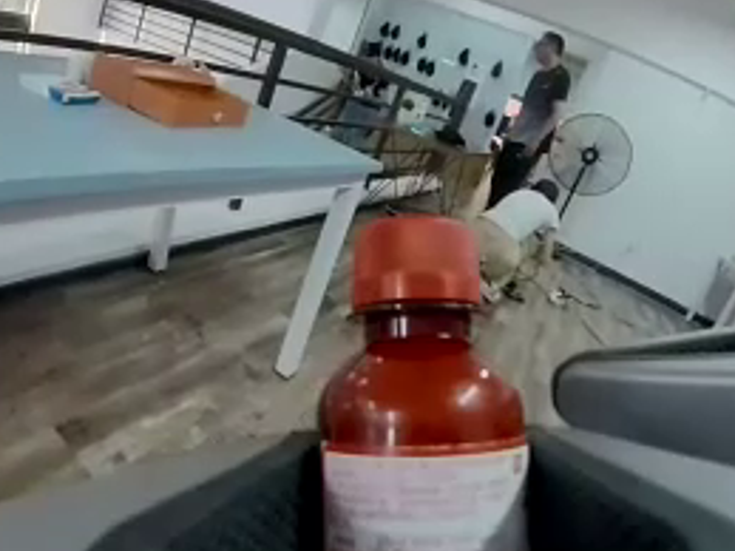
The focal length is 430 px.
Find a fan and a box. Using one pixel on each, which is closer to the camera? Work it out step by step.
Fan: at (591, 151), depth ≈ 399.9 cm
Box: at (174, 100), depth ≈ 70.2 cm
Compare the depths: 70.2 < 399.9
Answer: box
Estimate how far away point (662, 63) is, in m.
3.733
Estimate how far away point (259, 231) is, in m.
2.147
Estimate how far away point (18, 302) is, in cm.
104.7
